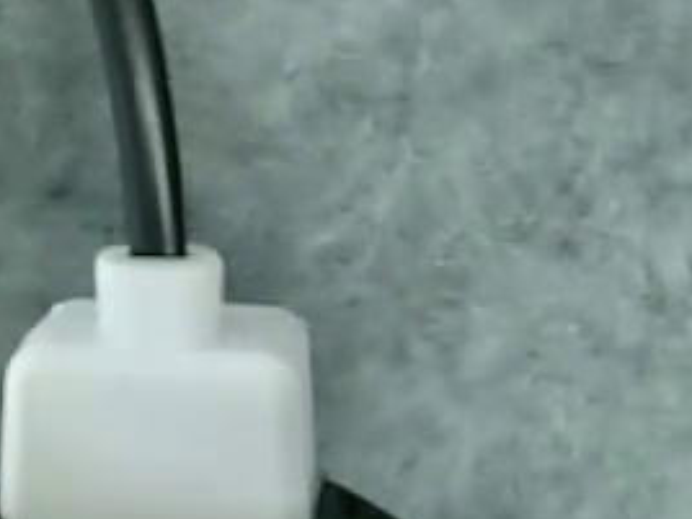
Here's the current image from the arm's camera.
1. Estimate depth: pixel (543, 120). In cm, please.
13.6 centimetres
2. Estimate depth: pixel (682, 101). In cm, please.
13.6 centimetres
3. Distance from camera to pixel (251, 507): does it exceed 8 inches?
No
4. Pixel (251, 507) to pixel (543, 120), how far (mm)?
54 millimetres
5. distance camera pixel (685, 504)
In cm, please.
14.6 centimetres
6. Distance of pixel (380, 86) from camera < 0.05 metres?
No
